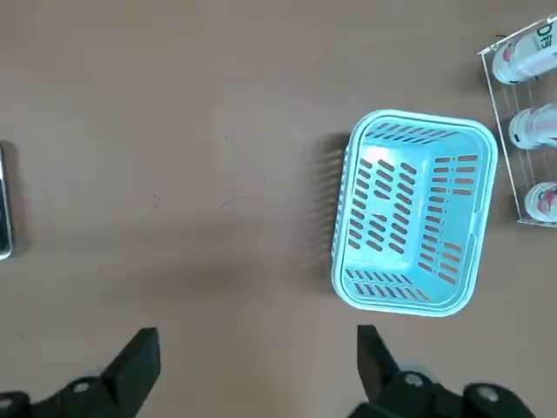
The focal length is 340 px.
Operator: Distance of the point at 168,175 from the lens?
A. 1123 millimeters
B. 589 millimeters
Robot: B
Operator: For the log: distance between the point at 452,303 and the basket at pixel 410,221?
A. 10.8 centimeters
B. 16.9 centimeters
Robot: B
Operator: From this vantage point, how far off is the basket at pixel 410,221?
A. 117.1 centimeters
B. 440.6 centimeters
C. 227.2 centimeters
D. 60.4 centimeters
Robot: D
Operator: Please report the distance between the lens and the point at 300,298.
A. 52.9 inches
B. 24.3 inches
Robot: B
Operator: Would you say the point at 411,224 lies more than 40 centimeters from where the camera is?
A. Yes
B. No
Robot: A
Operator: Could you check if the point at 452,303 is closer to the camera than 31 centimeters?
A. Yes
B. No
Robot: B
